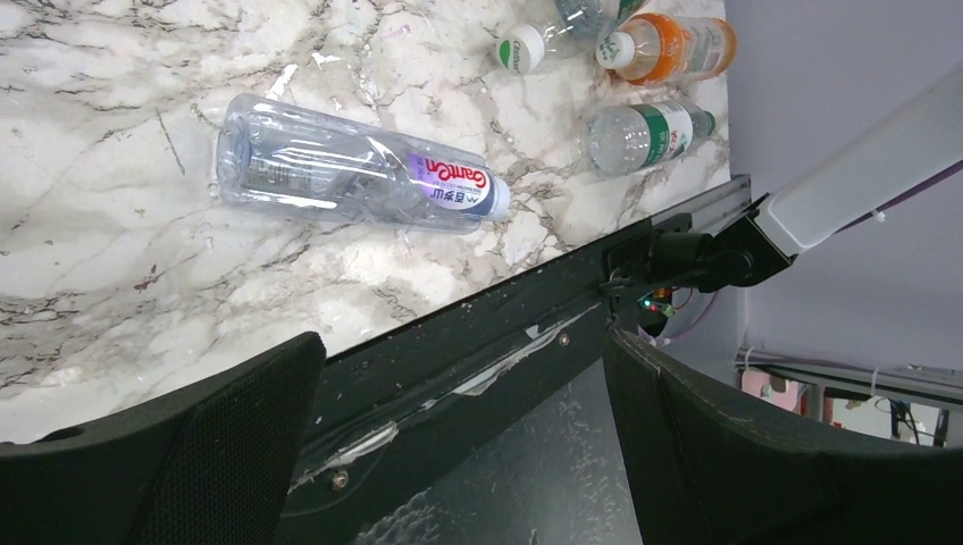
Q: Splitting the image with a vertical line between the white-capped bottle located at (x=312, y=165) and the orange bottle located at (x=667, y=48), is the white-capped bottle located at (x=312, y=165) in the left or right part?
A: Left
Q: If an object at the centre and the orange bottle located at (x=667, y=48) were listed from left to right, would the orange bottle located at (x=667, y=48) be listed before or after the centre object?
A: After
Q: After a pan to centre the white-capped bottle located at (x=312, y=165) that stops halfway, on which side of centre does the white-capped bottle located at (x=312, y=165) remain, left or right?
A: Left
